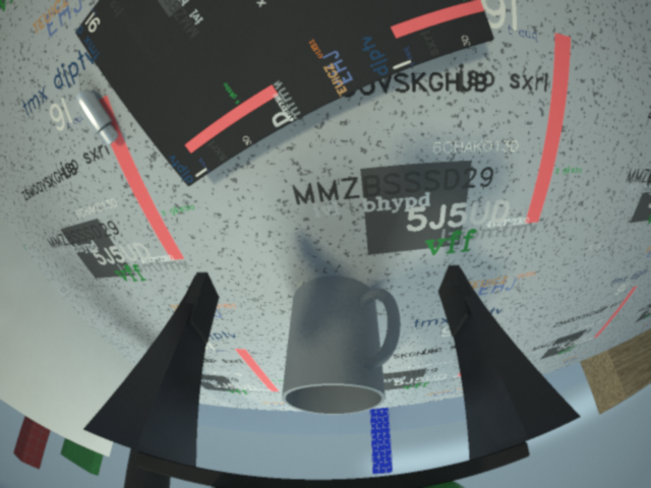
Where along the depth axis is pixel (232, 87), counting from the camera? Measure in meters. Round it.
0.13
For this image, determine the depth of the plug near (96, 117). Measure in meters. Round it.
0.14
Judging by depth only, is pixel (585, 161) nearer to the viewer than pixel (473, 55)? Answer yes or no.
No
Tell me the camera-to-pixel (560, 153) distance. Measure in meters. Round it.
0.17
